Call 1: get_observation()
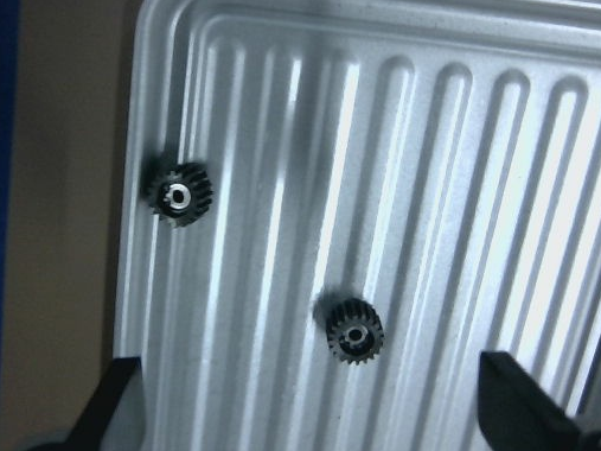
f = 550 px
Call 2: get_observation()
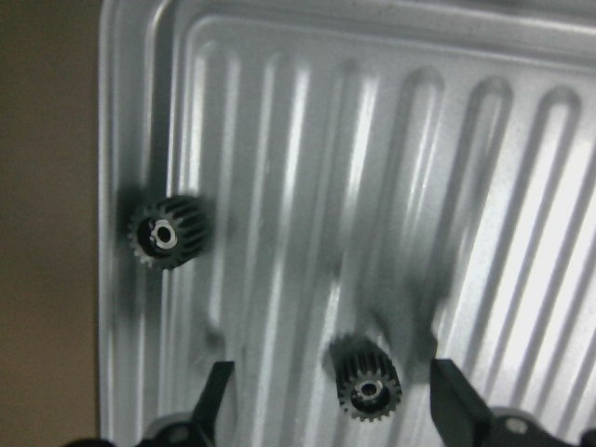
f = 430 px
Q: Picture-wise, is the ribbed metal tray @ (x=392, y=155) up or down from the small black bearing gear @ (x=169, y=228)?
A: Up.
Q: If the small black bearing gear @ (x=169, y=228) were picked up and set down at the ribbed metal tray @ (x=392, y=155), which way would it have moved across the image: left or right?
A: Right.
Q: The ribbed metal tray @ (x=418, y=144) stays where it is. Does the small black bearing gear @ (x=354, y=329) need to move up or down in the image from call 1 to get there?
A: Up.
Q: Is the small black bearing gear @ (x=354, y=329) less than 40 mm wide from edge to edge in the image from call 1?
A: Yep.
